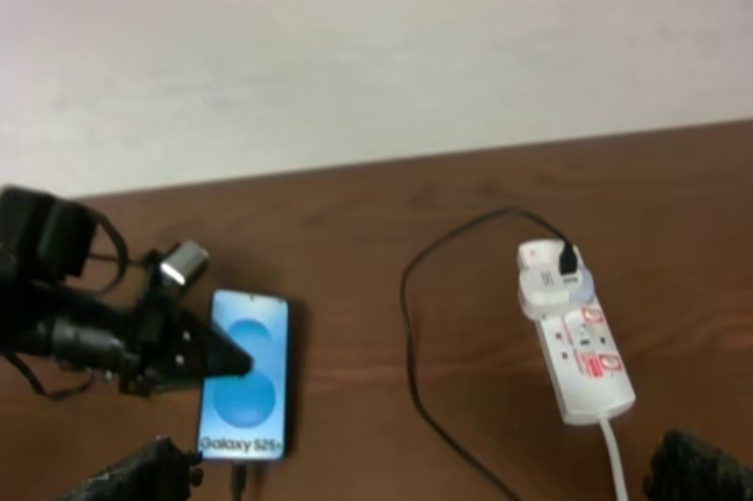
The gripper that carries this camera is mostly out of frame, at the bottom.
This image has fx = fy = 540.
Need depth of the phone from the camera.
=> 0.472 m
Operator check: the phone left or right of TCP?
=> left
